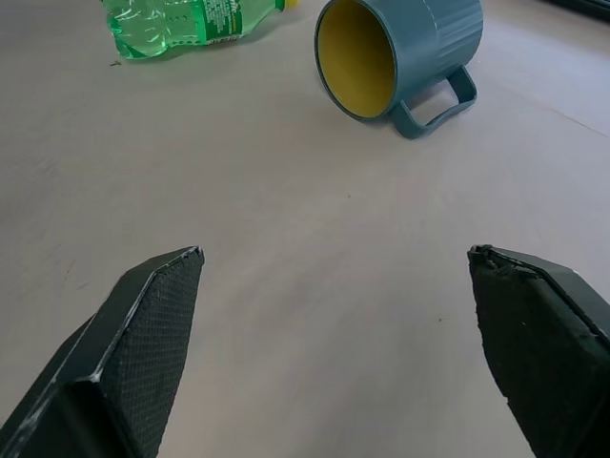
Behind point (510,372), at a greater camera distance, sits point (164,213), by 0.143 metres.
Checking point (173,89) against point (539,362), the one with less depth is point (539,362).
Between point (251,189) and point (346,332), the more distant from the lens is point (251,189).
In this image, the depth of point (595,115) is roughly 0.289 metres.
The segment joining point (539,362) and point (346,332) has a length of 0.115 metres.
